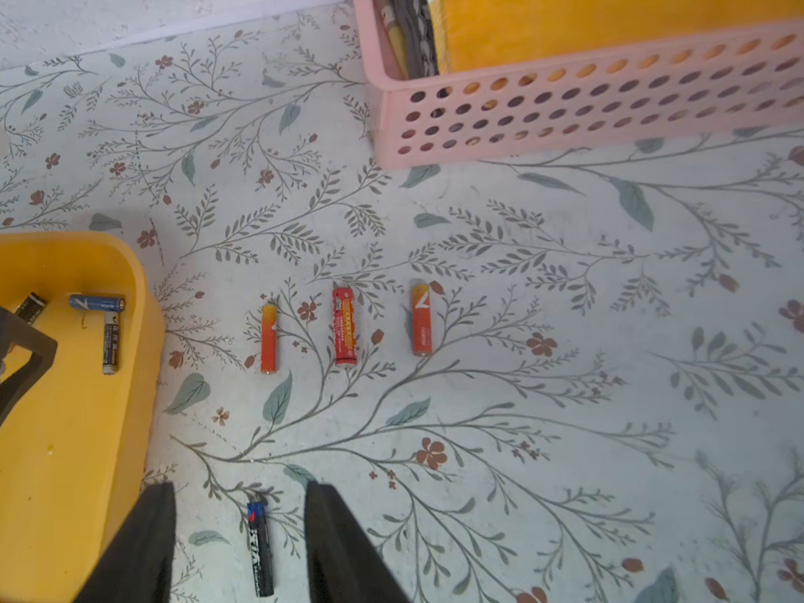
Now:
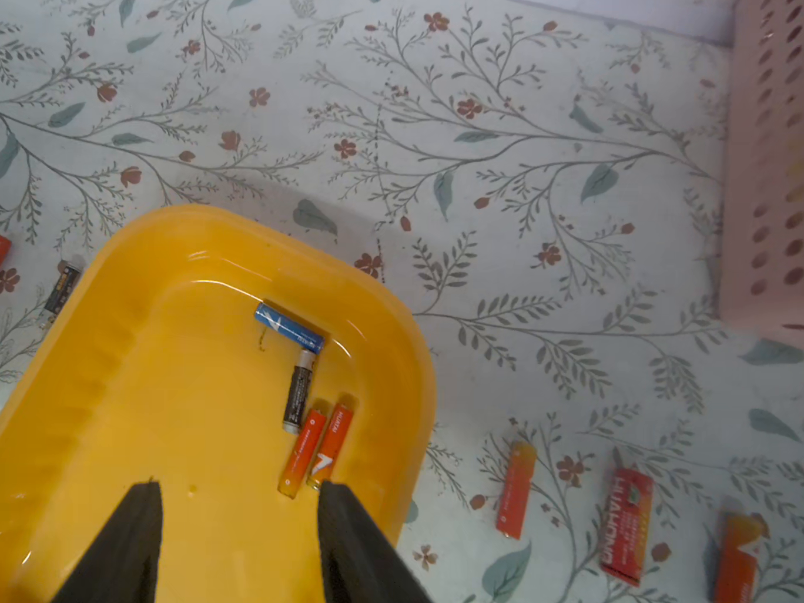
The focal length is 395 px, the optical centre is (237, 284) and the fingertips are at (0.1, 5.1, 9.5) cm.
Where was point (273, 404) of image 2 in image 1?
[96, 358]
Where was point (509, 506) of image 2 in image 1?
[263, 351]
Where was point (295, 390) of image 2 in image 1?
[107, 341]
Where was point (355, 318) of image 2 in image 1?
[121, 271]
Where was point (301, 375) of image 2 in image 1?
[109, 330]
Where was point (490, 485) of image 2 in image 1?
[256, 346]
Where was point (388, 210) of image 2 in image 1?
[153, 195]
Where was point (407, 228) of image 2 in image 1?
[169, 202]
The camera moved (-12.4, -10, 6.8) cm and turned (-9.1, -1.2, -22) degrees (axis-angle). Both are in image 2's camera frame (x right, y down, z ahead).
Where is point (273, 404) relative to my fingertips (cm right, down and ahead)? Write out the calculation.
Same point in image 1: (96, 358)
Lens distortion: small
Corrected for the turn = (96, 358) rotated by (9.1, 1.2, 22) degrees = (101, 240)
Parallax in x = 101 − 273 = -172 px
Pixels from centre = 101 − 237 = -136 px
Depth = (focal length × move right − pixels from centre × move ahead) ÷ parallax = (395 × (-12.4) − (-136) × 6.8) ÷ (-172) = (-4898 − (-924.8)) ÷ (-172) = -3973.2 ÷ (-172) = 23.1 cm
Right of the camera ≈ 2.1 cm
Down from the camera ≈ 6.6 cm
From the fingertips = (right, down, depth) − fingertips = (2.1, 6.6, 23.1) − (0.1, 5.1, 9.5) = (2.0, 1.5, 13.6) cm
If I closed now, would that point be between the fingertips? no
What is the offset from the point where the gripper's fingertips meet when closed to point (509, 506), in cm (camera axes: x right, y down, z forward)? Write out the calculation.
Same point in image 1: (263, 351)
Lens distortion: small
Corrected for the turn = (263, 351) rotated by (9.1, 1.2, 22) degrees = (256, 295)
Parallax in x = 256 − 509 = -253 px
Pixels from centre = 256 − 237 = 19 px
Depth = (focal length × move right − pixels from centre × move ahead) ÷ parallax = (395 × (-12.4) − 19 × 6.8) ÷ (-253) = (-4898 − 129.2) ÷ (-253) = -5027.2 ÷ (-253) = 19.9 cm
Right of the camera ≈ 13.7 cm
Down from the camera ≈ 10.5 cm
From the fingertips = (right, down, depth) − fingertips = (13.7, 10.5, 19.9) − (0.1, 5.1, 9.5) = (13.6, 5.4, 10.4) cm
If I closed now, would that point be between the fingertips? no
